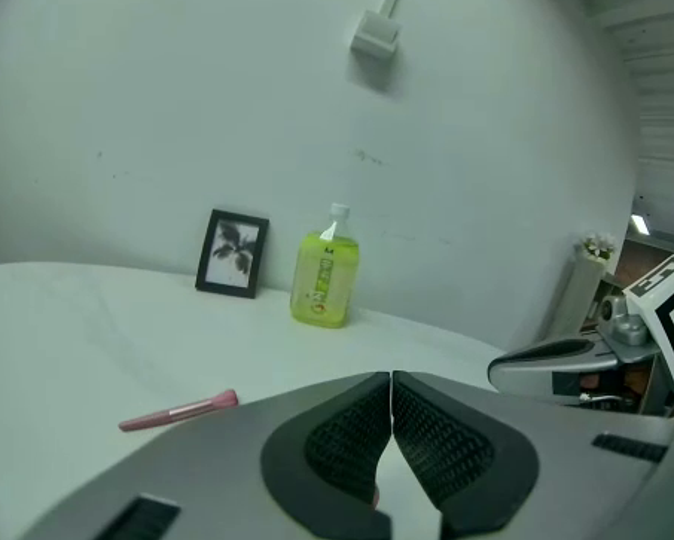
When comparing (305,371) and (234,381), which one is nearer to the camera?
(234,381)

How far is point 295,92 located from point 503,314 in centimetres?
91.3

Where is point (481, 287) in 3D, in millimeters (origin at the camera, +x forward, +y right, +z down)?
(610, 446, 61)

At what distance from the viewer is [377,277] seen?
54.0 centimetres

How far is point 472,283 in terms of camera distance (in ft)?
1.959

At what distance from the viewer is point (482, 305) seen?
2.082ft

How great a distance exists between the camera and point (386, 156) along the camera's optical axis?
1.481 ft

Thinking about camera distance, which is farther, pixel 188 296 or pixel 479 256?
pixel 479 256

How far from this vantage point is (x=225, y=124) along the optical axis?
388mm

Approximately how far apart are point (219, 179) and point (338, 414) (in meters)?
0.479

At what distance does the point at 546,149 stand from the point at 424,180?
52.3cm

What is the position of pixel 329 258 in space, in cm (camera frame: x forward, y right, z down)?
(35.0, -1.2, -1.8)

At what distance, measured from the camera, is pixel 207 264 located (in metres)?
0.424

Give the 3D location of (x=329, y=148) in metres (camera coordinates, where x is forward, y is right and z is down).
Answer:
(0.432, -0.023, -0.248)

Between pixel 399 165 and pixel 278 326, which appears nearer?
pixel 278 326

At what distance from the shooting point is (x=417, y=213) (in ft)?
1.651

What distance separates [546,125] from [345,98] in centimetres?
68.7

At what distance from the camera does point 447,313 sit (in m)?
0.613

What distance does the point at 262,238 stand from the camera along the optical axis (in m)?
0.451

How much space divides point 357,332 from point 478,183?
19.38 inches

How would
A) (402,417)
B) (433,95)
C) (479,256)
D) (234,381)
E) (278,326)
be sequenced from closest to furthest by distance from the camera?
(402,417) → (234,381) → (278,326) → (433,95) → (479,256)

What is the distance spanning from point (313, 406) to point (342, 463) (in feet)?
0.079

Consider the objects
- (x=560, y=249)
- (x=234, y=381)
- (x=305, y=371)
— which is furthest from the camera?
(x=560, y=249)
